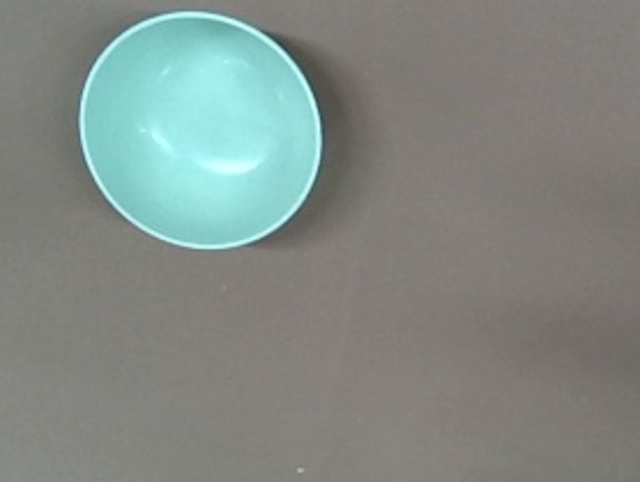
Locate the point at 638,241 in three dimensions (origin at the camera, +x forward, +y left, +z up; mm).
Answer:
(543, -201, 0)

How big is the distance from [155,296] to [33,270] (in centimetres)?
8.0

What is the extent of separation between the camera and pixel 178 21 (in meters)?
0.50

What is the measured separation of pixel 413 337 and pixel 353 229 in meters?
0.08

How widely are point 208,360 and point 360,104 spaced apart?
20.2 centimetres

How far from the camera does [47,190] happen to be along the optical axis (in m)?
0.59

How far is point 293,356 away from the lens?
60.3 centimetres

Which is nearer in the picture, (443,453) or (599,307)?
(599,307)

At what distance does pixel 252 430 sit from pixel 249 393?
0.03 meters

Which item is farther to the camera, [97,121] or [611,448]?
[611,448]

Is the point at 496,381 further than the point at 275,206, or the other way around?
the point at 496,381

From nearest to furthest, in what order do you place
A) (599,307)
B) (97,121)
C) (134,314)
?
(97,121), (599,307), (134,314)

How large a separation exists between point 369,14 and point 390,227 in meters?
0.13

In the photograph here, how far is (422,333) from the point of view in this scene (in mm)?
585

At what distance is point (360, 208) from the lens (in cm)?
56.2

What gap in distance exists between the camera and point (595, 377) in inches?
22.76

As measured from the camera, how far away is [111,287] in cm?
60.4

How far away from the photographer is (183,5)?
1.754 feet

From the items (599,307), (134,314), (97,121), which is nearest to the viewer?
(97,121)

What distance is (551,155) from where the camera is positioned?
53.2cm

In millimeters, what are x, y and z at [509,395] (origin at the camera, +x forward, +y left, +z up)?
(591, -128, -103)

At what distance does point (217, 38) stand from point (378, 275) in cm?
17.8

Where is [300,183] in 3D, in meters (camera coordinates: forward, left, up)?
(0.523, 0.010, 0.034)
